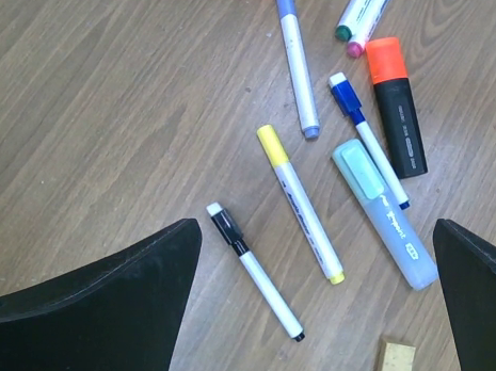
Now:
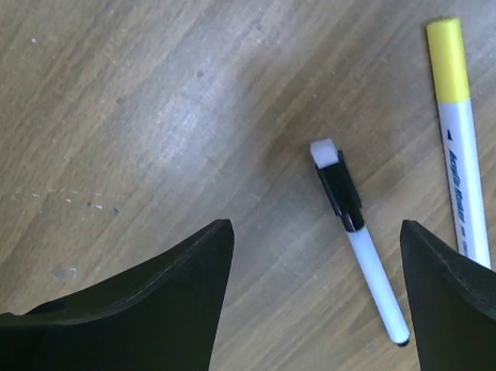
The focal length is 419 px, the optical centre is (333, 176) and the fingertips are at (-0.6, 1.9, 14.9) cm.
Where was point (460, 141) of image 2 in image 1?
[290, 185]
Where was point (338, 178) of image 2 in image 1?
[225, 220]
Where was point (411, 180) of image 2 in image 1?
[273, 219]
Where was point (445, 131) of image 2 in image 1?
[281, 183]
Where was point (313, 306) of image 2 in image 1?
[231, 326]
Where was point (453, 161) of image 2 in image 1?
[291, 198]
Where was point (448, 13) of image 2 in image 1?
[266, 124]
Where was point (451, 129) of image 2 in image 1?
[284, 180]
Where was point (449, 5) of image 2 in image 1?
[266, 121]
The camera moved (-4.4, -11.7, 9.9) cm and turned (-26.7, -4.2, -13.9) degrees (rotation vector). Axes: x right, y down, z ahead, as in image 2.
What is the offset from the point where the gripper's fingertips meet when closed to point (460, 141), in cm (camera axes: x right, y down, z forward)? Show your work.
Match in image 1: (290, 185)
Lens distortion: small
Corrected for the turn = (290, 185) rotated by (26.7, 4.2, 13.9) degrees = (343, -29)
Shift in y = -29 − 141 = -170 px
Pixels from centre = -29 − 176 = -205 px
Depth = (focal length × move down − pixels from centre × move ahead) / shift = (419 × (-11.7) − (-205) × 9.9) / (-170) = (-4902.3 − (-2029.5)) / (-170) = -2872.8 / (-170) = 16.9 cm
Right of the camera = (x − centre x) × depth / focal length = (460 − 333) × 16.9 / 419 = 5.1 cm
Down from the camera = (y − centre y) × depth / focal length = (141 − 176) × 16.9 / 419 = -1.4 cm
Offset = (right, down, depth) − fingertips = (5.1, -1.4, 16.9) − (-0.6, 1.9, 14.9) = (5.7, -3.3, 2.0) cm
Between the fingers? no
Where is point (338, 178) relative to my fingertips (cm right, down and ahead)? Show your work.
Match in image 1: (225, 220)
Lens distortion: small
Corrected for the turn = (225, 220) rotated by (26.7, 4.2, 13.9) degrees = (268, -6)
Shift in y = -6 − 178 = -184 px
Pixels from centre = -6 − 176 = -182 px
Depth = (focal length × move down − pixels from centre × move ahead) / shift = (419 × (-11.7) − (-182) × 9.9) / (-184) = (-4902.3 − (-1801.8)) / (-184) = -3100.5 / (-184) = 16.9 cm
Right of the camera = (x − centre x) × depth / focal length = (338 − 333) × 16.9 / 419 = 0.2 cm
Down from the camera = (y − centre y) × depth / focal length = (178 − 176) × 16.9 / 419 = 0.1 cm
Offset = (right, down, depth) − fingertips = (0.2, 0.1, 16.9) − (-0.6, 1.9, 14.9) = (0.8, -1.8, 2.0) cm
Between the fingers? no
